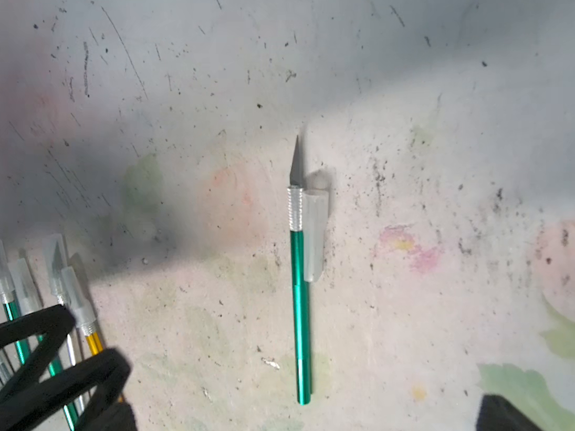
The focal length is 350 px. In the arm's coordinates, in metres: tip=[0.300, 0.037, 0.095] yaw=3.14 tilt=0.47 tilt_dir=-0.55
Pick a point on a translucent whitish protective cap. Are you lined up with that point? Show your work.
Translucent whitish protective cap: pixel (316, 197)
Where the gripper would land: (371, 284)
Offset right in the image ~ -0.028 m
Offset up in the image ~ 0.039 m
Image right, in the arm's axes = (cos(yaw), sin(yaw)) = (cos(3.14), sin(3.14)) = (-1.000, 0.002)
Image up, in the arm's axes = (-sin(yaw), cos(yaw)) = (-0.002, -1.000)
Move = offset right * image right + offset up * image up = -0.028 * (-1.000, 0.002) + 0.039 * (-0.002, -1.000) = (0.028, -0.039) m
New position = tip + move = (0.300, 0.037) + (0.028, -0.039) = (0.328, -0.002) m
Length of the move = sqrt(0.028**2 + (-0.039)**2) = 0.048 m
Lined up (within 0.02 m)? 0.048 >= 0.02, so no
